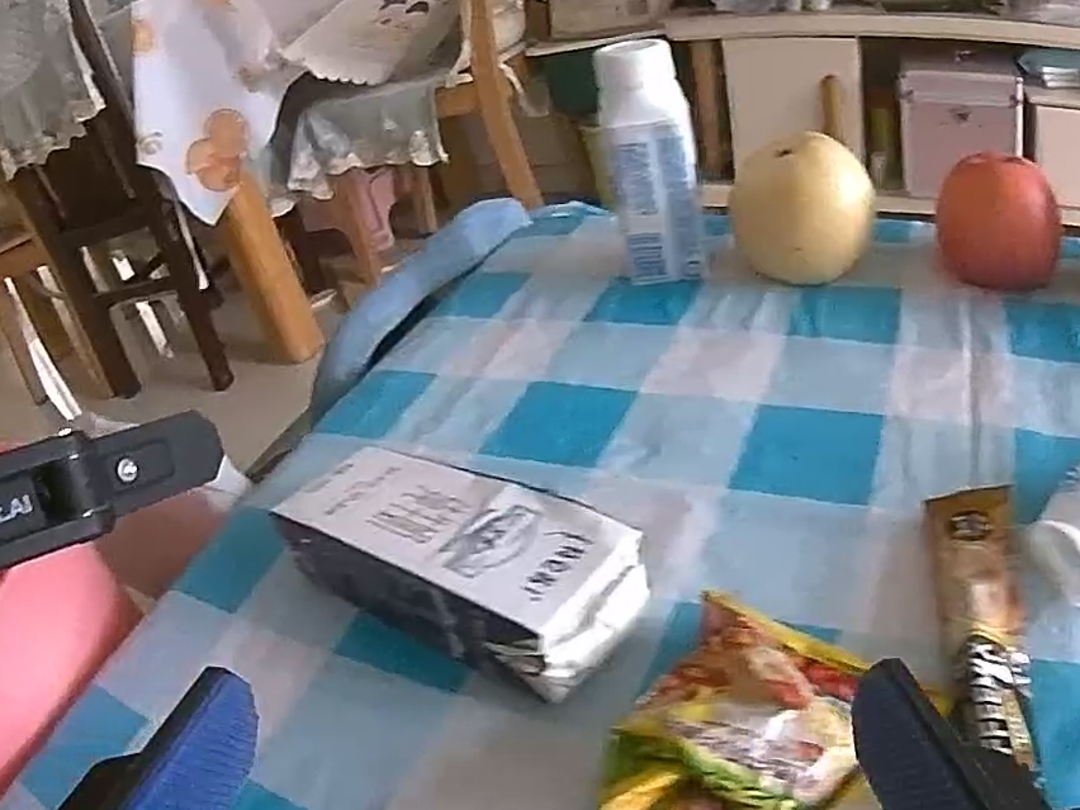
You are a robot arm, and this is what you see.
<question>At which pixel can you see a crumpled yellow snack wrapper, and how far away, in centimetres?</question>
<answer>(734, 738), 17.8 cm</answer>
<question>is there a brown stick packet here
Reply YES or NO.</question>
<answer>YES.</answer>
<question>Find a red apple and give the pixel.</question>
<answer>(1000, 221)</answer>
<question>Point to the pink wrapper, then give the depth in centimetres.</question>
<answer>I don't see any pink wrapper in this image.</answer>
